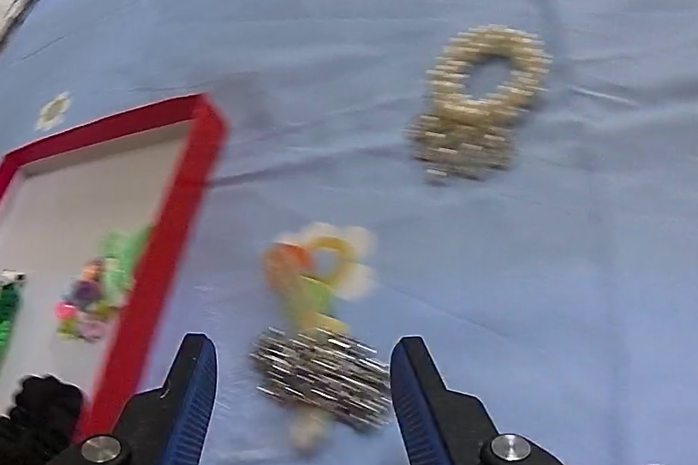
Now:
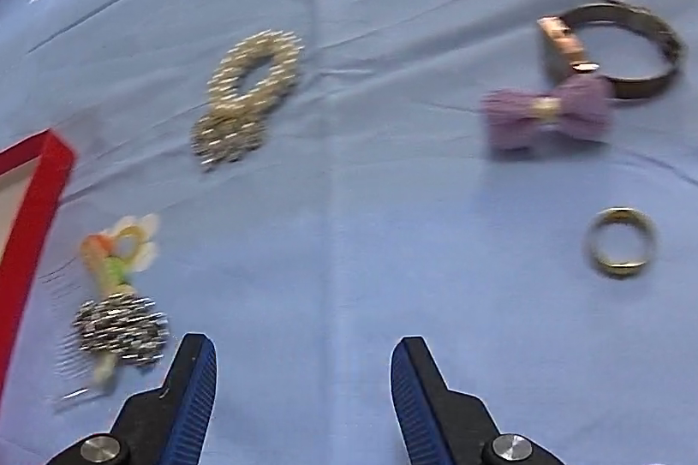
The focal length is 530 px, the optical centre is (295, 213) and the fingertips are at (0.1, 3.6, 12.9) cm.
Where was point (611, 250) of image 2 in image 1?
out of view
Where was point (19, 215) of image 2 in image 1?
[169, 197]
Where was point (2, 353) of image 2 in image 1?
[133, 372]
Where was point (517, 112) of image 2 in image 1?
out of view
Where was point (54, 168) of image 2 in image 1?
[206, 141]
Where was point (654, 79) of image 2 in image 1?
out of view
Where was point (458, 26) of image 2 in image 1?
out of view
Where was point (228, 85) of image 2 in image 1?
[458, 81]
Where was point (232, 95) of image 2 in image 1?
[464, 95]
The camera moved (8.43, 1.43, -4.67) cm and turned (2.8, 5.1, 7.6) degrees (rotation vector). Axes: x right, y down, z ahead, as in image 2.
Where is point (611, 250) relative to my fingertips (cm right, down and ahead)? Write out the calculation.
In image 1: out of view, so can't triangulate
Depth ≈ 15.2 cm
Right of the camera ≈ 10.4 cm
Down from the camera ≈ 1.2 cm
Offset = (right, down, depth) - fingertips = (10.4, 1.2, 15.2) - (0.1, 3.6, 12.9) = (10.3, -2.4, 2.3) cm
Between the fingers? no
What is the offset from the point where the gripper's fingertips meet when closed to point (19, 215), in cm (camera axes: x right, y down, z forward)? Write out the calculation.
In image 1: (169, 197)
Lens distortion: too large to triangulate
Depth ≈ 29.3 cm
Right of the camera ≈ -17.0 cm
Down from the camera ≈ 0.1 cm
Offset = (right, down, depth) - fingertips = (-17.0, 0.1, 29.3) - (0.1, 3.6, 12.9) = (-17.1, -3.5, 16.4) cm
Between the fingers? no
